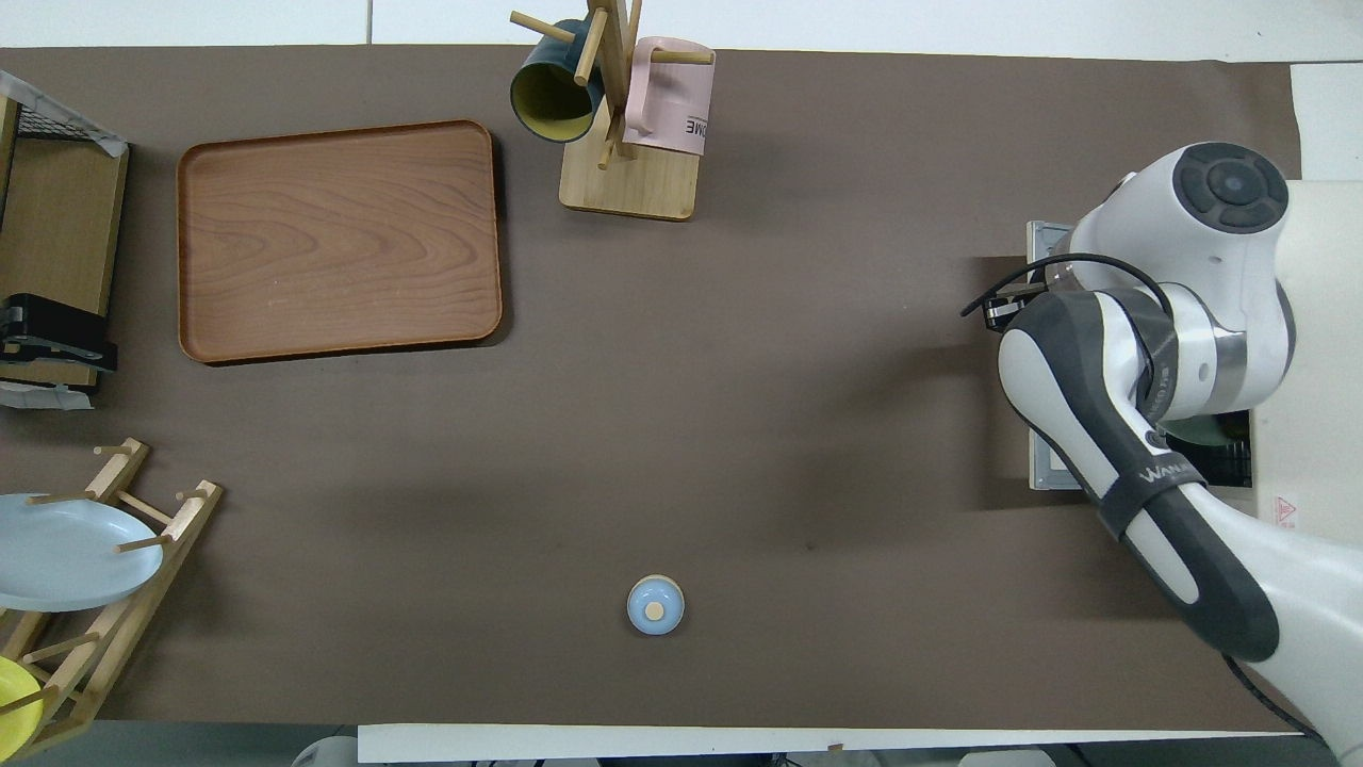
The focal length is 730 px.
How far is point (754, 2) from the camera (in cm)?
89.1
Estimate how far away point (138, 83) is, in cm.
88.5
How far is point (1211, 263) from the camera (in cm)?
46.1
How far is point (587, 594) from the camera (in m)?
0.83
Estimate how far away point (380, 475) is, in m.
0.84
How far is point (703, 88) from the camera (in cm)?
68.7
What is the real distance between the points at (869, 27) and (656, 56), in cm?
37.7
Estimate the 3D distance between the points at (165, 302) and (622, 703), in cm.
71.0
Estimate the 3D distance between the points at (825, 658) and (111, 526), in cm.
81.0
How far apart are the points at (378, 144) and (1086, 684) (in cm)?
103.9
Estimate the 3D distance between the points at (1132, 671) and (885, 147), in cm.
67.4
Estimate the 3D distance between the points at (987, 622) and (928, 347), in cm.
32.3
